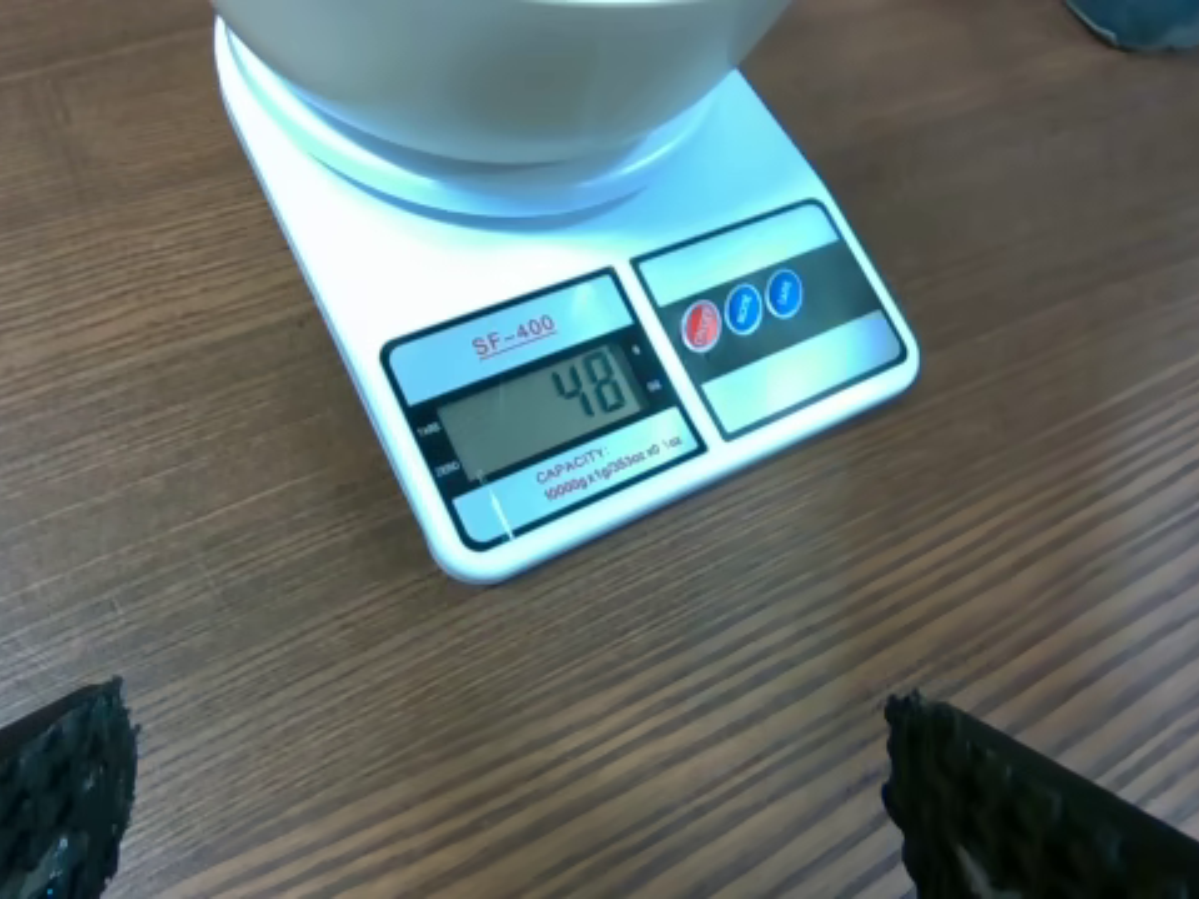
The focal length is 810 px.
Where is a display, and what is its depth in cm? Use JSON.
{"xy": [545, 408], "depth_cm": 20.2}
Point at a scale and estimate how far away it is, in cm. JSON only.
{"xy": [613, 320], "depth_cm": 21.3}
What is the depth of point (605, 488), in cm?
20.0
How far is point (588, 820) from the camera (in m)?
0.186
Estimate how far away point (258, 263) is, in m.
0.227
